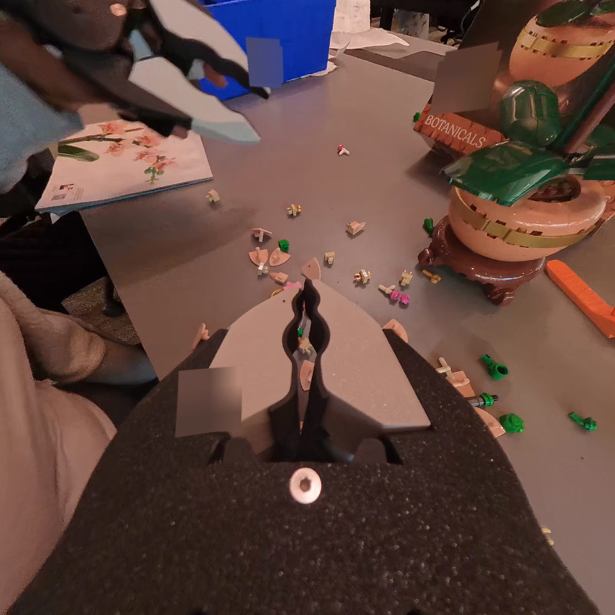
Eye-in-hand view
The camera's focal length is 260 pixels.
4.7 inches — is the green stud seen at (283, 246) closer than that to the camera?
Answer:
Nope.
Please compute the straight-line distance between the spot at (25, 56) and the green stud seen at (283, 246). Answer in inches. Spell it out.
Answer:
Eight inches.
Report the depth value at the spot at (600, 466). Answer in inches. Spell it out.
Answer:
Five inches.
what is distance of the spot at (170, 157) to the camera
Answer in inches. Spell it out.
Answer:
Thirteen inches.
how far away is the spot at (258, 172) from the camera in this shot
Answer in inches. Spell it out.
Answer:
Twelve inches.
